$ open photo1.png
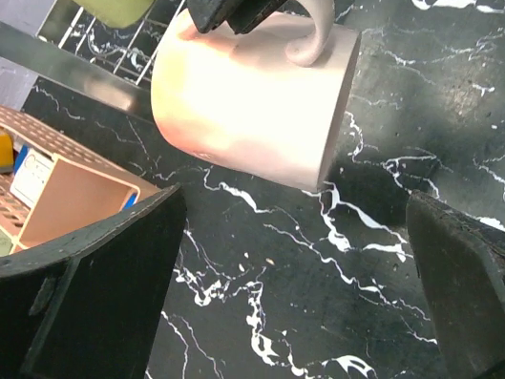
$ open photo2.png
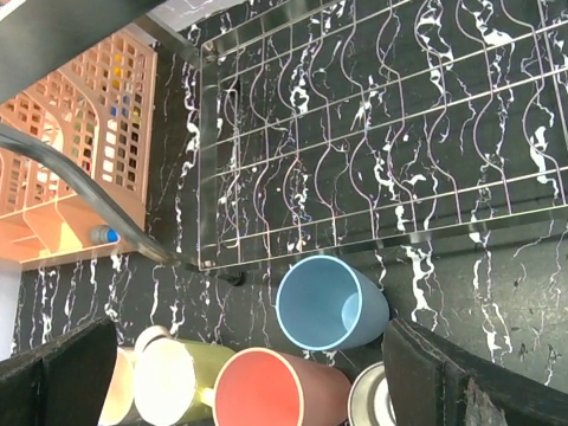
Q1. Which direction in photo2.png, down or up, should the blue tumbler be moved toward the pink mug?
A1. down

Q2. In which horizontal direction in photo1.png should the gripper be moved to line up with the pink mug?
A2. left

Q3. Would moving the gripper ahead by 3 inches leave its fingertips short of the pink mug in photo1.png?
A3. no

